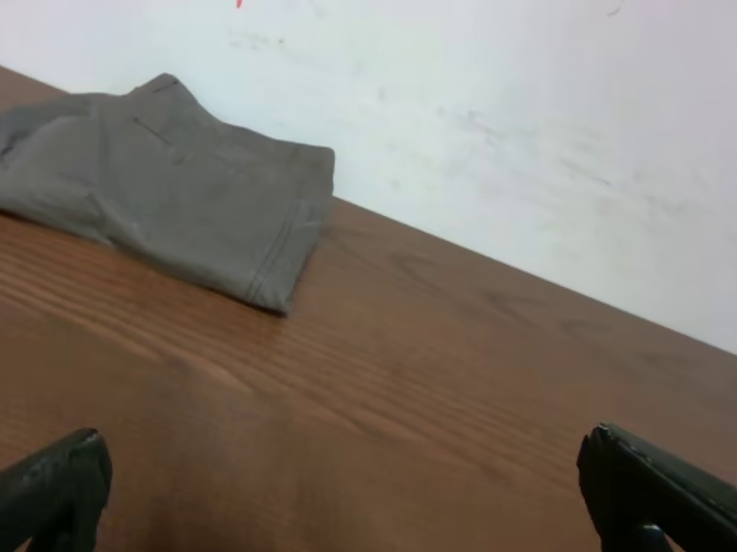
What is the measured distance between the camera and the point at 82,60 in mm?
543

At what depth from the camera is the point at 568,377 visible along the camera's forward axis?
47.6 centimetres

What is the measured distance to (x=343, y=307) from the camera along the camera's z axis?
428mm

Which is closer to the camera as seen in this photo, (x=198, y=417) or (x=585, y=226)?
(x=198, y=417)

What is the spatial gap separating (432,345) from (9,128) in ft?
1.27

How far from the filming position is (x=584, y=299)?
2.121ft

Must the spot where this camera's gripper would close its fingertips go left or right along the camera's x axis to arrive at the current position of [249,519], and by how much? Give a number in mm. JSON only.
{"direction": "left", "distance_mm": 54}

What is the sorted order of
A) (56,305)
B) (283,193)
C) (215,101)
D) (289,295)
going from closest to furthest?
1. (56,305)
2. (289,295)
3. (283,193)
4. (215,101)

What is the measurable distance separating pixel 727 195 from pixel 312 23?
0.49 m

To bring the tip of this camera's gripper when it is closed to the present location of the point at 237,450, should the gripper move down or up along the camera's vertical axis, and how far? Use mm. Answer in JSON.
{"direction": "down", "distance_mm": 63}

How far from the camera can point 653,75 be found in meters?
0.51

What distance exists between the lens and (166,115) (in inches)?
18.77

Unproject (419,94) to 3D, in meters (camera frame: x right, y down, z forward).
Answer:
(0.054, -0.194, 0.535)

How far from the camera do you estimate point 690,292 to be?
640 millimetres

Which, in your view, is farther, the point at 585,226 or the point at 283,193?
the point at 585,226

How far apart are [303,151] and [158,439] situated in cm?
35.6

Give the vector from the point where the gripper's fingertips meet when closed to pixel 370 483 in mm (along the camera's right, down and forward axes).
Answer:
(6, 88, 196)

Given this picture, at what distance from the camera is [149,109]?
1.537 feet

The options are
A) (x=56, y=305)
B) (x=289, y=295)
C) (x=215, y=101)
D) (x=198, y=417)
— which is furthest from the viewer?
(x=215, y=101)

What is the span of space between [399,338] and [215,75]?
35.5 cm

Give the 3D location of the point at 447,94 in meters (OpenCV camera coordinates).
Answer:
(0.083, -0.193, 0.534)

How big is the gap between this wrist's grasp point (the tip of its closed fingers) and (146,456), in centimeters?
19.9

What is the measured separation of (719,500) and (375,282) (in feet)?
1.36

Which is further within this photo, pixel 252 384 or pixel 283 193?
pixel 283 193

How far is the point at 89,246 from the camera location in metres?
0.36

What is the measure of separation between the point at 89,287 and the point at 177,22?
0.33 metres

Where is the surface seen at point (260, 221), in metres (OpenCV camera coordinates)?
(-0.092, -0.046, 0.420)
